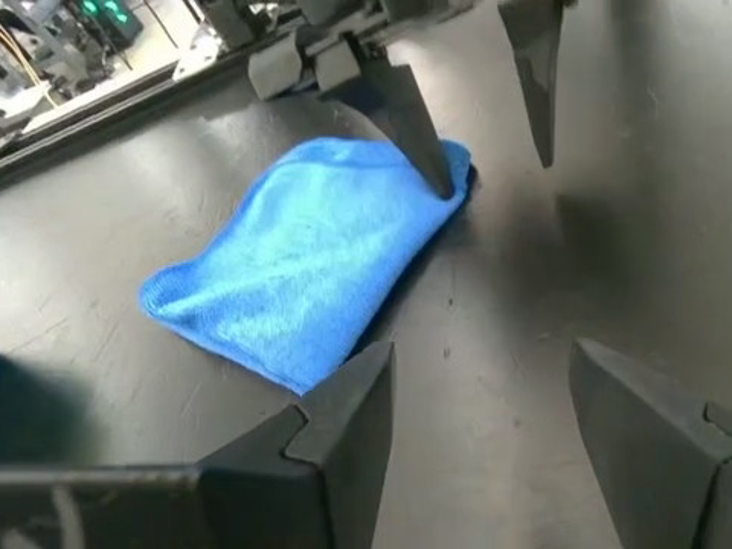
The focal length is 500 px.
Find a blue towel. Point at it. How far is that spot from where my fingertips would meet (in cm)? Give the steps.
Where the fingertips would meet: pixel (485, 365), depth ≈ 11.0 cm
Blue towel: pixel (272, 299), depth ≈ 23.9 cm
Ahead = object depth - fingertip depth = 23.9 - 11.0 = 12.9 cm
Right of the fingertips ≈ -9.1 cm
Down from the fingertips ≈ -0.9 cm
Straight-line distance = sqrt(ahead^2 + right^2 + down^2) = sqrt(12.9^2 + (-9.1)^2 + (-0.9)^2) = 15.8 cm
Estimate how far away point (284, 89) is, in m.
0.22
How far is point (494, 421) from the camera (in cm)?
17.8
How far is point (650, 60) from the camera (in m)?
0.27
